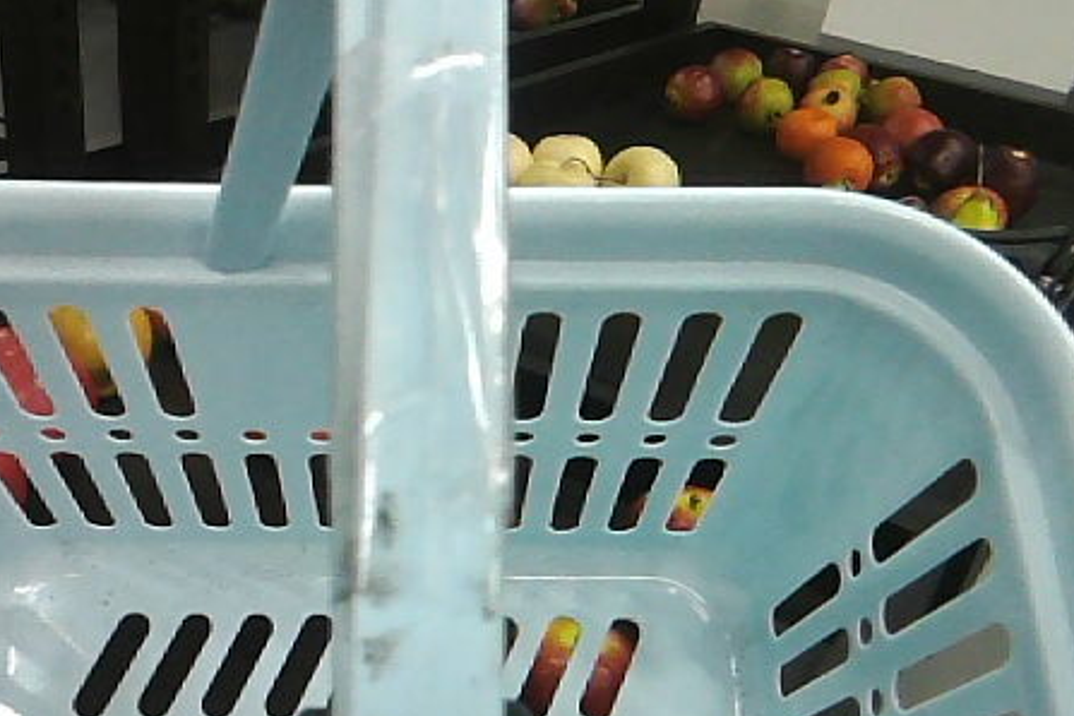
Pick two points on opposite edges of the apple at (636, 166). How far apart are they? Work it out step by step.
True span ≈ 7.1 cm
Endpoints: (606, 166), (676, 166)
Apparent span = 676 − 606 = 70 px
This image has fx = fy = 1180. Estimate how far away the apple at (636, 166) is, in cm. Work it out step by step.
Distance from the camera = focal length × true span / apparent span = 1180 × 7.1 / 70 = 119.7 cm
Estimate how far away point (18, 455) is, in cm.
30.4
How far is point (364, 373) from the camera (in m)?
0.097
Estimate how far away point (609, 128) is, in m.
1.436
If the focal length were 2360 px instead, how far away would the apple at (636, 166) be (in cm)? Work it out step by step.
Distance from the camera = focal length × true span / apparent span = 2360 × 7.1 / 70 = 239.4 cm
